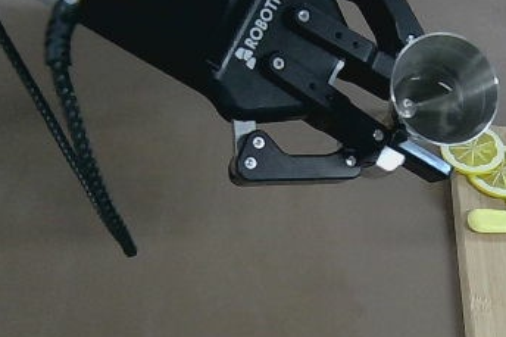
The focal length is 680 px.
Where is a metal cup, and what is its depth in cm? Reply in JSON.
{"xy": [444, 84], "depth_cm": 32.8}
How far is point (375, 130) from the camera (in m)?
0.35
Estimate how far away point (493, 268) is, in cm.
56.1
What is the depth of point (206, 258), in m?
0.55
